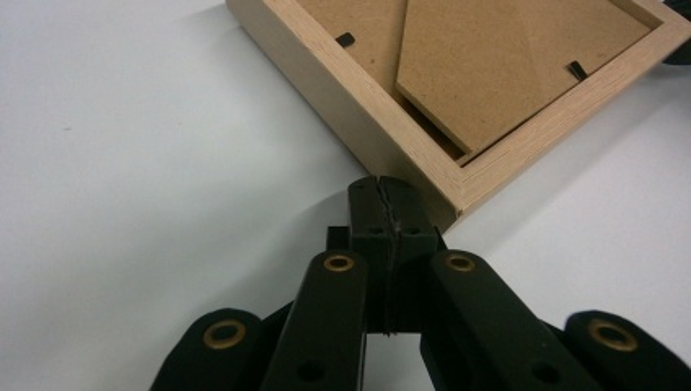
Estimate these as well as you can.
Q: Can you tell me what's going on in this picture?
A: A black gripper with its jaws closed is right by the corner of a light wooden frame on a pale surface. Inside the frame is brown board, with a piece sitting at an angle and small dark tabs along the edges.
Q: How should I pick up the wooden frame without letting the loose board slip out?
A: Keep it level and support it underneath.
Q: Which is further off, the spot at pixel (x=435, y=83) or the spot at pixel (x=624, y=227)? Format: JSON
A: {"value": "spot at pixel (x=624, y=227)"}
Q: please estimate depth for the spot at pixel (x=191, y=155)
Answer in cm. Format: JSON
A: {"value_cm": 12.0}
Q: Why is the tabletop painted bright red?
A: The tabletop isn't red; it's a plain white or pale grey.
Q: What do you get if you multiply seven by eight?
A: Seven times eight is fifty-six.
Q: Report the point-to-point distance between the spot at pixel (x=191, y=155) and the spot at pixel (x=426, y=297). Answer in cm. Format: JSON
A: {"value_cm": 9.2}
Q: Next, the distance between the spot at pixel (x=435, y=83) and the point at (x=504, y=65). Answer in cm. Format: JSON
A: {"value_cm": 2.3}
